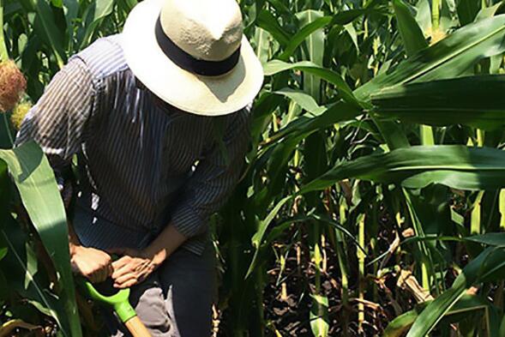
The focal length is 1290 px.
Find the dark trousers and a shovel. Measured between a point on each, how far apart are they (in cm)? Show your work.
Dark trousers: pixel (165, 289), depth: about 414.9 cm
Shovel: pixel (117, 305), depth: about 381.5 cm
Gap across the image: about 12.0 cm
Depth gap = 414.9 - 381.5 = 33.4 cm
Straight-line distance = sqrt(gap across the image^2 + depth gap^2) = sqrt(12.0^2 + 33.4^2) = 35.5 cm
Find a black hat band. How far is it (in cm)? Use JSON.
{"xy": [191, 60], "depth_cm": 363.9}
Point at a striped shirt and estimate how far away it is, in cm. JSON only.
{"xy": [135, 151], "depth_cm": 393.5}
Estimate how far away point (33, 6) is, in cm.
420.1
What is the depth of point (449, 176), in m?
3.586
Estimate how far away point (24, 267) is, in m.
3.735
